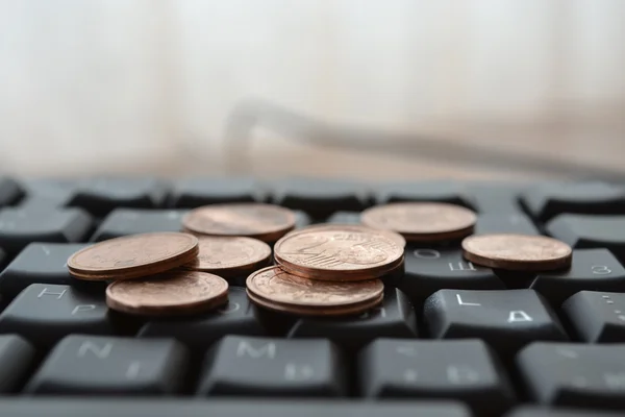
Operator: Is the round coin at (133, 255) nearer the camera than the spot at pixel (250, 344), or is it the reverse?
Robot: spot at pixel (250, 344)
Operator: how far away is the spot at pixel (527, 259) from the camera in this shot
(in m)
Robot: 0.176
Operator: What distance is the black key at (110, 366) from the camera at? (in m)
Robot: 0.144
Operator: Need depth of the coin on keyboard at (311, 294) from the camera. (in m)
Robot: 0.164
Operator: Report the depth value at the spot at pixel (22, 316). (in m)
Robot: 0.158
